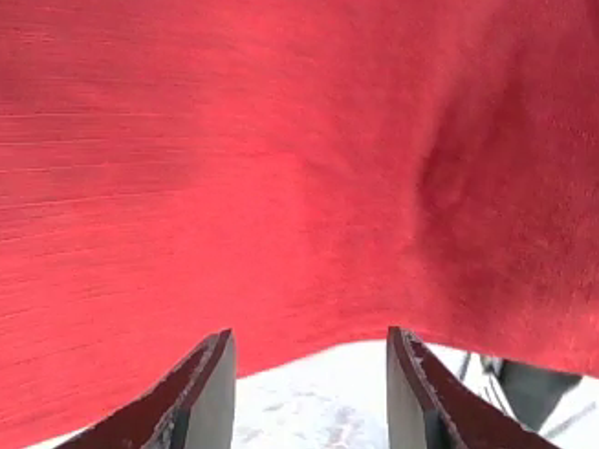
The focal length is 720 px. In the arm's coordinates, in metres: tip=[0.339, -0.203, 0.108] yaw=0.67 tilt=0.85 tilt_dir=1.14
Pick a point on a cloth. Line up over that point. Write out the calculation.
Cloth: pixel (92, 90)
Going straight down, the gripper lands at: (68, 201)
Gap right in the image ≈ 0.013 m
Gap up in the image ≈ 0.031 m
Image right, in the arm's axes = (cos(yaw), sin(yaw)) = (cos(0.67), sin(0.67)) = (0.784, 0.621)
Image up, in the arm's axes = (-sin(yaw), cos(yaw)) = (-0.621, 0.784)
Move = gap right × image right + gap up × image up = 0.013 × (0.784, 0.621) + 0.031 × (-0.621, 0.784) = (-0.009, 0.032) m
New position = tip + move = (0.339, -0.203) + (-0.009, 0.032) = (0.330, -0.171) m
Length of the move = √((-0.009)² + 0.032²) = 0.033 m
Lined up before the move (within 0.02 m)? 0.033 ≥ 0.02, so no
